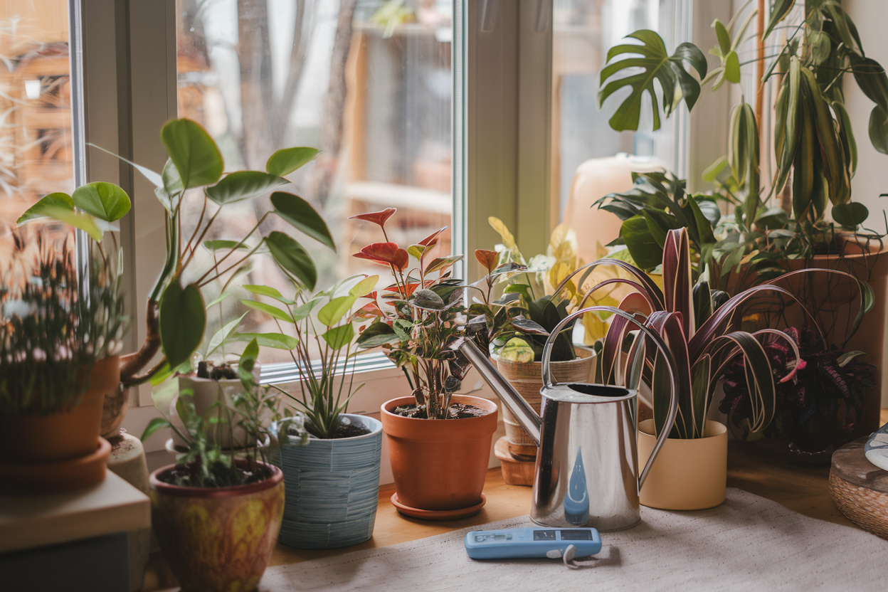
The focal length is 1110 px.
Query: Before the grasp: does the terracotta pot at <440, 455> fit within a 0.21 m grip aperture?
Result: Yes
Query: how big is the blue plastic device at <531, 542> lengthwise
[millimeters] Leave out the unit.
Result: 155
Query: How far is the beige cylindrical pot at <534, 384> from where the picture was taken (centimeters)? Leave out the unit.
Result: 150
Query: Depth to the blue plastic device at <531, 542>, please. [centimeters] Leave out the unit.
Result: 127
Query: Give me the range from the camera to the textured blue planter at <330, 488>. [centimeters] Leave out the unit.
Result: 130
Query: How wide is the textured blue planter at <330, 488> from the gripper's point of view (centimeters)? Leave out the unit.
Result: 14
